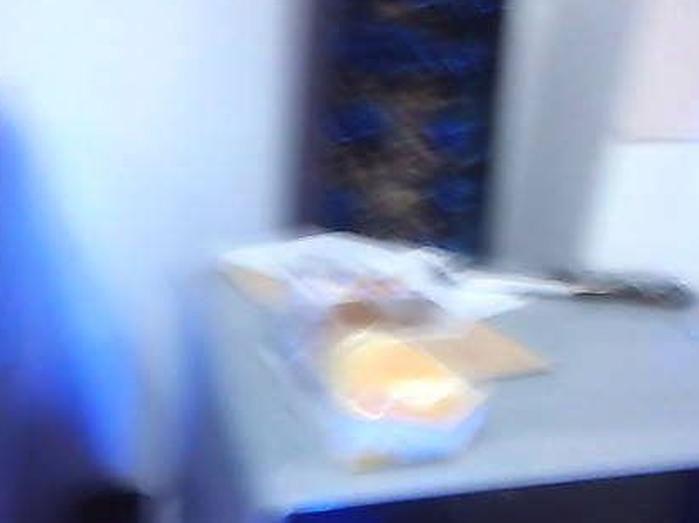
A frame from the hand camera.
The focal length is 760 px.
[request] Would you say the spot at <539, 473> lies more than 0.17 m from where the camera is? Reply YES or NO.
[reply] YES
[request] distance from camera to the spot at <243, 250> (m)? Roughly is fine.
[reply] 0.64 m
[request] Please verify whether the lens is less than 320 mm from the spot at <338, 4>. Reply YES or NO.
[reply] NO
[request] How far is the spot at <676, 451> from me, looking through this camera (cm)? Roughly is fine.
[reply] 39 cm
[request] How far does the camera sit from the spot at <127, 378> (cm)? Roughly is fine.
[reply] 94 cm
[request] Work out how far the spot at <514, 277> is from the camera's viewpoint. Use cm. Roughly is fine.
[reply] 64 cm
